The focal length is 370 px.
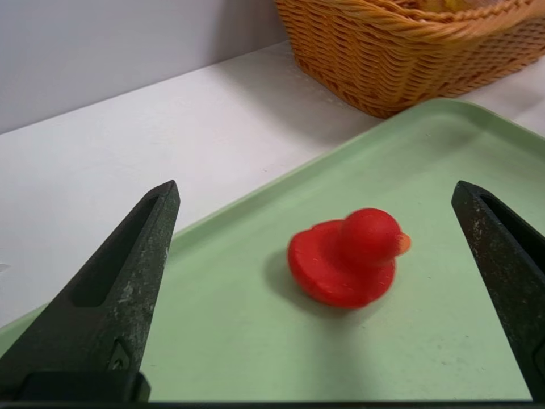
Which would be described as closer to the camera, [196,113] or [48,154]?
[48,154]

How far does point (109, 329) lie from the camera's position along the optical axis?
72 millimetres

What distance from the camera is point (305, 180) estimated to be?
227 mm

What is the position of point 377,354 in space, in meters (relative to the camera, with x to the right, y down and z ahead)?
(0.046, 0.066, 0.159)

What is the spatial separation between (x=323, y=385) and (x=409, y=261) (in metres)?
0.080

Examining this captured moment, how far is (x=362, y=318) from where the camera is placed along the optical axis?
170mm

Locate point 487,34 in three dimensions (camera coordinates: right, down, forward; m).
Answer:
(0.123, -0.097, 0.204)

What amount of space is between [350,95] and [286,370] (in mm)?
215

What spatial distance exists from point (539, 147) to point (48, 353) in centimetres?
29.3

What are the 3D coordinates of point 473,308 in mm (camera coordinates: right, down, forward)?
(97, 50, 173)

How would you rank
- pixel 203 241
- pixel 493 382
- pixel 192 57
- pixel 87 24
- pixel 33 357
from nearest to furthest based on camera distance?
pixel 33 357, pixel 493 382, pixel 203 241, pixel 87 24, pixel 192 57

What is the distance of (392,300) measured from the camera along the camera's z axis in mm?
176

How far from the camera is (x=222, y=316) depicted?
17.1cm

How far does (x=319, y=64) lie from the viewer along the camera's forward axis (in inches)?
11.84

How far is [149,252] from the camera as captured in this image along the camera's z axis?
93mm

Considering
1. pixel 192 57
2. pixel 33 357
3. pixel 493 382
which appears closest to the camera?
pixel 33 357

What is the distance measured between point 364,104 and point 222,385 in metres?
0.221

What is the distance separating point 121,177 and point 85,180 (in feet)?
0.075

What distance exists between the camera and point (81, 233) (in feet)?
0.687

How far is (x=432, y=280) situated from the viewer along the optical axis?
18.4 centimetres

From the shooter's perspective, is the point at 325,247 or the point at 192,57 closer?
the point at 325,247

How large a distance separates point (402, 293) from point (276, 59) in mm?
260

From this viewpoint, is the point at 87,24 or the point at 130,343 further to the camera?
the point at 87,24
